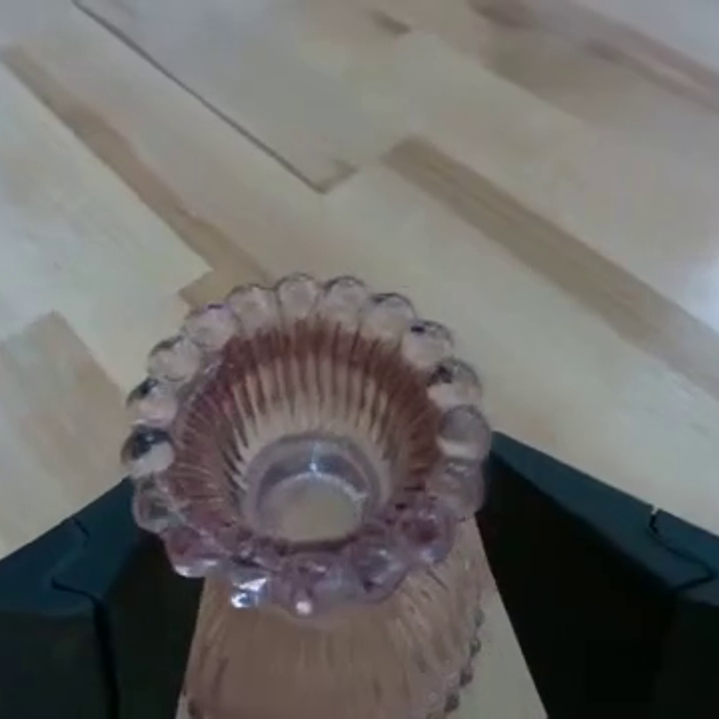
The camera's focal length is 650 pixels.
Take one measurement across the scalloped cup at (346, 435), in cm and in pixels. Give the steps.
Actual span ~ 4.3 cm
Endpoints: (133, 480), (479, 407)
Span in the image = sqrt((479 - 133)**2 + (480 - 407)**2) = 354 px
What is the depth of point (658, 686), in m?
0.062
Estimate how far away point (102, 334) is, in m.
0.184
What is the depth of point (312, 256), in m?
0.194
